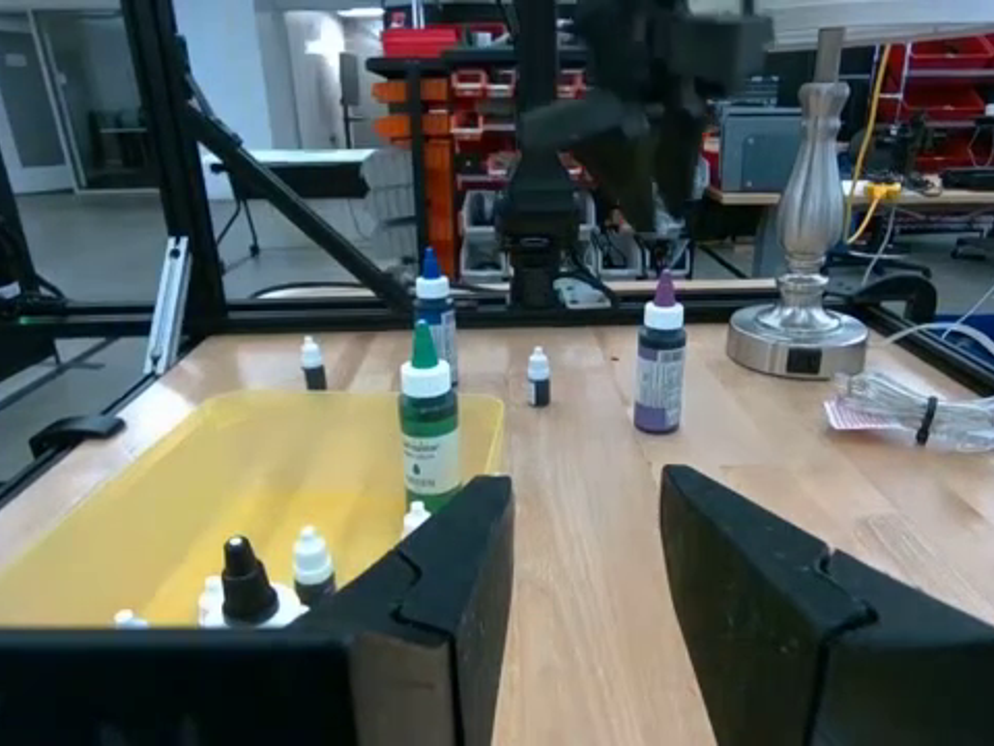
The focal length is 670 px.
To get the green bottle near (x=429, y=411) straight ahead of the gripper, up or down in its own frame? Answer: Down
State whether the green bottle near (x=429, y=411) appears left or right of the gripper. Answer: Left
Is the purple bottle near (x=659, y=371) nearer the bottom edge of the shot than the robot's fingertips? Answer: No
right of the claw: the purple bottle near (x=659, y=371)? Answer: Yes
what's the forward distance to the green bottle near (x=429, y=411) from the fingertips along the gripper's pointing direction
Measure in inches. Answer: ~9.4 in
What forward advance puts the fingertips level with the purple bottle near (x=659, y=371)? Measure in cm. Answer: ~33.9 cm
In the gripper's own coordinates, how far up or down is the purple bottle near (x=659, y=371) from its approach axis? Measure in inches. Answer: Down 4.1 in
